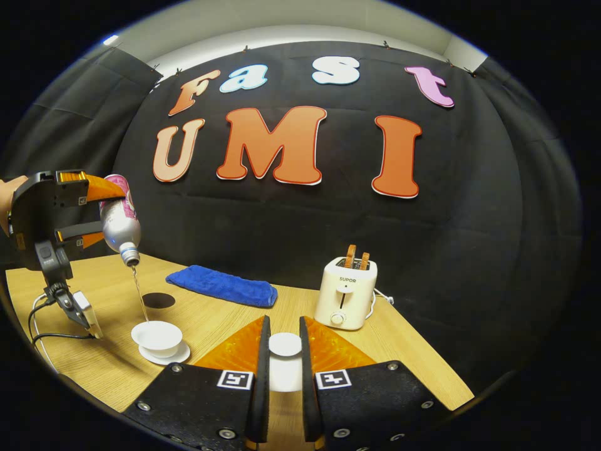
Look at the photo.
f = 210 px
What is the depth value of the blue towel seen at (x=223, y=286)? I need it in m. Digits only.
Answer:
0.528
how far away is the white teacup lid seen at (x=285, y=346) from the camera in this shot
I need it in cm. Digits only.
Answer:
10.3
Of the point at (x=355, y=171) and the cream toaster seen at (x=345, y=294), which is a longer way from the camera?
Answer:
point at (x=355, y=171)
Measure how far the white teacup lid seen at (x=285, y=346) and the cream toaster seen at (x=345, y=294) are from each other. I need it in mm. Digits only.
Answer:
292
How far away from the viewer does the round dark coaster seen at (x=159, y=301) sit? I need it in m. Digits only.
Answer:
0.372
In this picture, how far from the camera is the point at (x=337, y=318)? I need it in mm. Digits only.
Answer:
367
